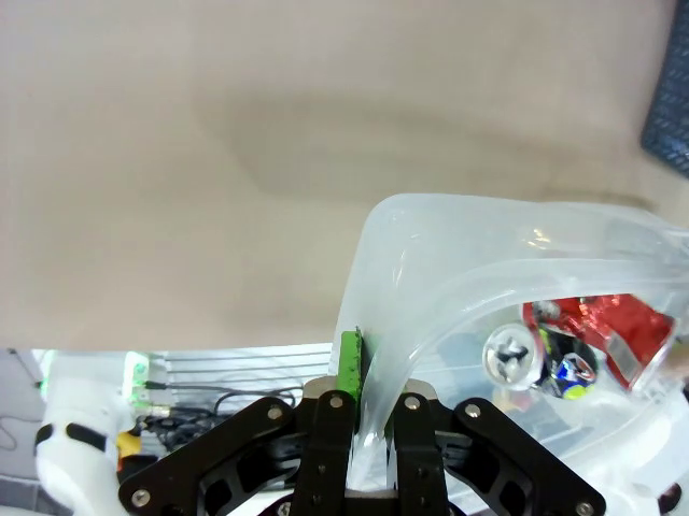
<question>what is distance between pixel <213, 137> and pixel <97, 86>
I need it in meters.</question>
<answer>Roughly 0.102 m in a straight line.</answer>
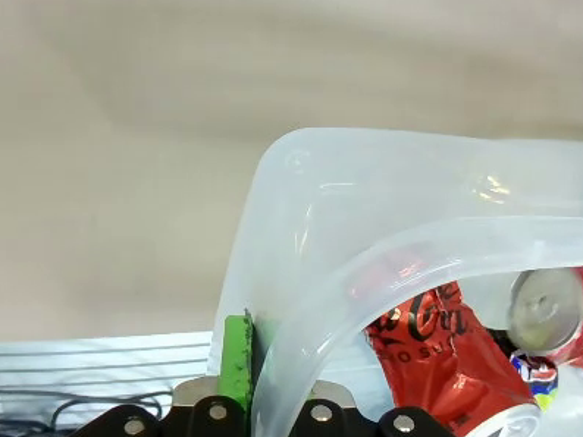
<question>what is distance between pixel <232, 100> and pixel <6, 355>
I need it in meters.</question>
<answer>Roughly 0.440 m in a straight line.</answer>
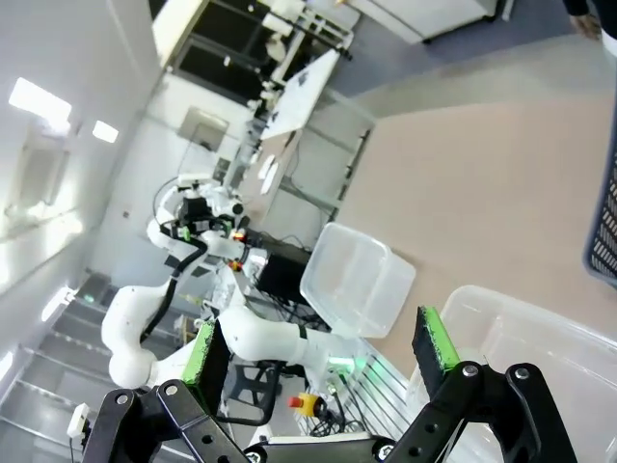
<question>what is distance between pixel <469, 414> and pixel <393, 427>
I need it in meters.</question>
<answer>Roughly 0.819 m in a straight line.</answer>
